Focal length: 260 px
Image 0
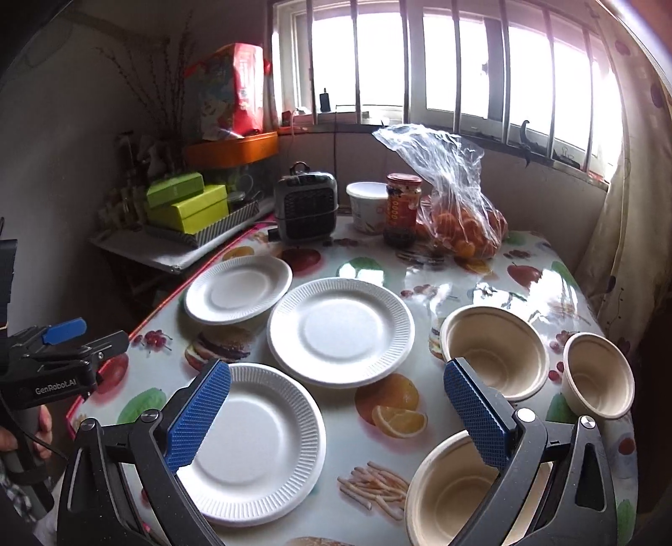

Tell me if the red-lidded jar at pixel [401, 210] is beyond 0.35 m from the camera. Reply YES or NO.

YES

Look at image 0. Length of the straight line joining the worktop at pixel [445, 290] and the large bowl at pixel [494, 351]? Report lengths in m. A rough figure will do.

0.14 m

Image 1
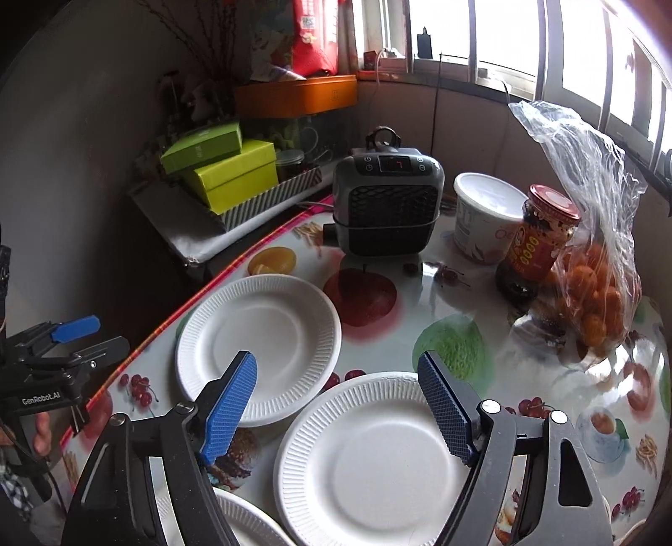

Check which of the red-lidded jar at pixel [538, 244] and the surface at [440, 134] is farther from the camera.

the surface at [440, 134]

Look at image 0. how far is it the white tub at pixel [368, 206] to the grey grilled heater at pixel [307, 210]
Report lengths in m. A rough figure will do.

0.12 m

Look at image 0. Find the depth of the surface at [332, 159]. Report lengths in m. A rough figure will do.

0.72 m

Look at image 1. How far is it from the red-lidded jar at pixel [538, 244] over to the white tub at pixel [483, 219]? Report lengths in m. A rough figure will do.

0.08 m

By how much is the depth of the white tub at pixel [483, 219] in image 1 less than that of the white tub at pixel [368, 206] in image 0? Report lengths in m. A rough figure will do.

0.23 m

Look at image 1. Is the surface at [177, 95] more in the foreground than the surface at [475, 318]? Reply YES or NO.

NO

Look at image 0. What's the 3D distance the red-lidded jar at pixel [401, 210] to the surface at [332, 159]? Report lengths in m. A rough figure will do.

0.39 m

